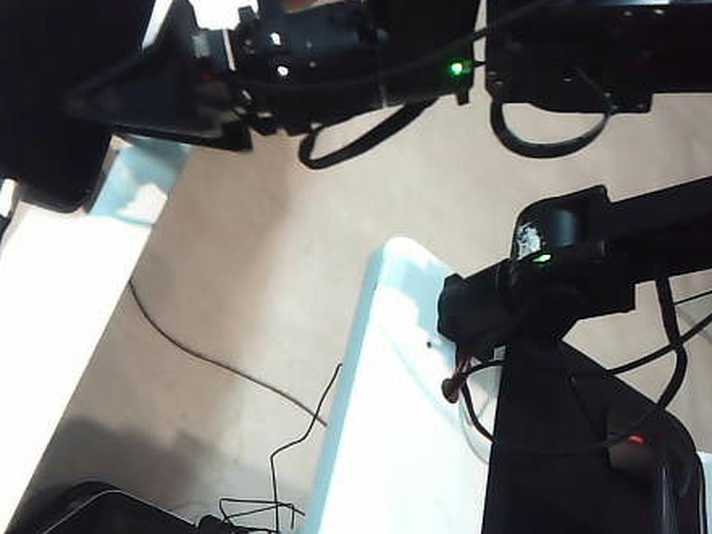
How far away from the viewer does the point at (556, 378) sit (meters)? Return JSON.
=> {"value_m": 0.637}
Give me the depth of the point at (349, 376). Measure in meters. Return JSON.
=> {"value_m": 0.503}
Estimate how far from the lens the point at (73, 444) is. Measure in meters. Return JSON.
=> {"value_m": 1.066}
Which is nearer in depth, the point at (580, 325) or the point at (309, 404)? Return JSON.
=> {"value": "point at (309, 404)"}
The point at (207, 491) and the point at (7, 97): which one is nearer to the camera? Return JSON.
=> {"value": "point at (7, 97)"}
Tell me how far it is between the point at (349, 376) and the point at (556, 378). Measure in meters. Return JSON.
=> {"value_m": 0.222}
